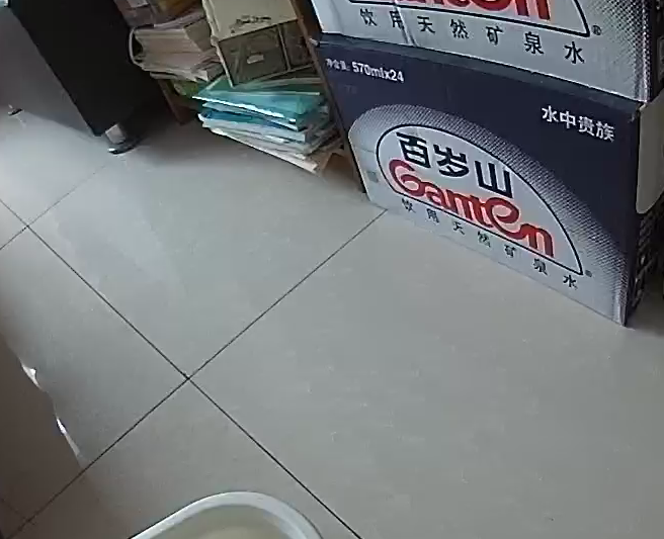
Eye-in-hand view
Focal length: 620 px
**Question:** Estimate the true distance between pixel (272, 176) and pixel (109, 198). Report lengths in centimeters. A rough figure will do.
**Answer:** 30

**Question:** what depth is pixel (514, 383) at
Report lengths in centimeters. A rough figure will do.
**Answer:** 55

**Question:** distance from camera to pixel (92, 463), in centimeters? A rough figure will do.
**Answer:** 61

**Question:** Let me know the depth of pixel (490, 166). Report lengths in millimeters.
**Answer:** 574

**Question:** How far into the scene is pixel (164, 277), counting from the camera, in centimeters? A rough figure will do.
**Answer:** 81

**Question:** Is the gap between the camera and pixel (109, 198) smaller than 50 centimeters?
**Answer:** No.

